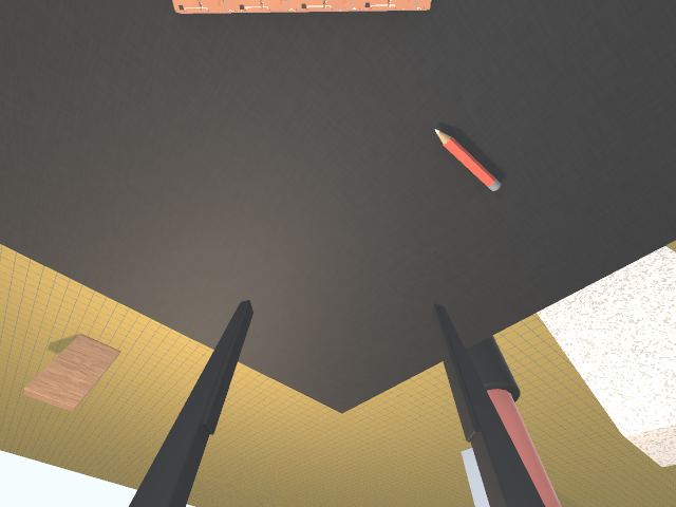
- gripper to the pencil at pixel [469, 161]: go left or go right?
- Right, judging by the image.
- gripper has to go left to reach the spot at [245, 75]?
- yes
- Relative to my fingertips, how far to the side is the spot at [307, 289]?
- Roughly 5.1 cm left.
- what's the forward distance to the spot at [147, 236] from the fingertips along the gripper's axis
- Close to 23.7 cm.
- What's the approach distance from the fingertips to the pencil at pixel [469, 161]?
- I'd say 21.8 cm.
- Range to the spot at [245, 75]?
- Roughly 26.7 cm.
